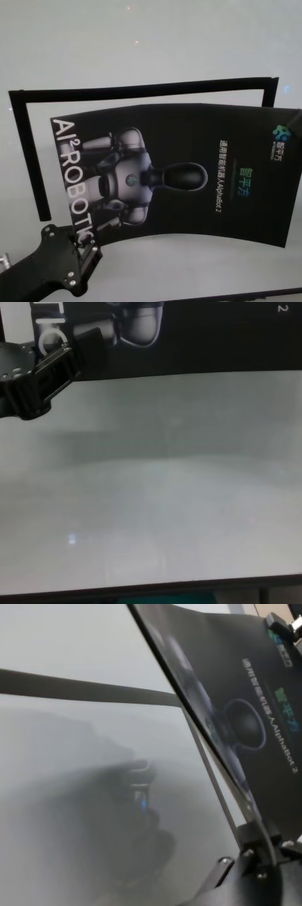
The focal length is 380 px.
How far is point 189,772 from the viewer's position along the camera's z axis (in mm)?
353

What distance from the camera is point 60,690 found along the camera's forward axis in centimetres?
24.8

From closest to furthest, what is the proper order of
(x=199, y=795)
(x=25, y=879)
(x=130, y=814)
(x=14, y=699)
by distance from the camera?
(x=25, y=879)
(x=14, y=699)
(x=130, y=814)
(x=199, y=795)

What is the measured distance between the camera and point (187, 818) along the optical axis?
31.8cm

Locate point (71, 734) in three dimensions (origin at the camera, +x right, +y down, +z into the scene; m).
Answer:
(-0.050, -0.013, 0.240)

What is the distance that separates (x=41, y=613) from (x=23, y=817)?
140mm

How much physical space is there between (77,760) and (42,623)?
94 millimetres

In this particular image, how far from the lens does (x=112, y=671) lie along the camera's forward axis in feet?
1.003

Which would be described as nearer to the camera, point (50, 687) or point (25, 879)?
point (25, 879)

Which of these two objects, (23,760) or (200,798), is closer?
(23,760)

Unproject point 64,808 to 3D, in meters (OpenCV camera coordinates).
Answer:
(-0.048, 0.030, 0.211)

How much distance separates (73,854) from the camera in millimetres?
205

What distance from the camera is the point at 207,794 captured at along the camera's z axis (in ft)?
1.206

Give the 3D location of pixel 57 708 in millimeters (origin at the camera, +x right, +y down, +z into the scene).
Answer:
(-58, -29, 238)

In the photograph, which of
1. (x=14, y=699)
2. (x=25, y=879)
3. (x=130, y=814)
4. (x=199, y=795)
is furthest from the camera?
(x=199, y=795)

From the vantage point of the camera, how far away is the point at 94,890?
20.6cm

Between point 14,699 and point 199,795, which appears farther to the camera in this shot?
point 199,795

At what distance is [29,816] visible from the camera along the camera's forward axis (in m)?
0.192

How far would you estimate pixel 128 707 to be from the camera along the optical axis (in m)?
0.307

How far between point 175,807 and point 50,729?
127 mm

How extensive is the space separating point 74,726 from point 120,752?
44 mm

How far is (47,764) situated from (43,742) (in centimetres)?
1.3

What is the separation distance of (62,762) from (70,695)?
0.052 meters
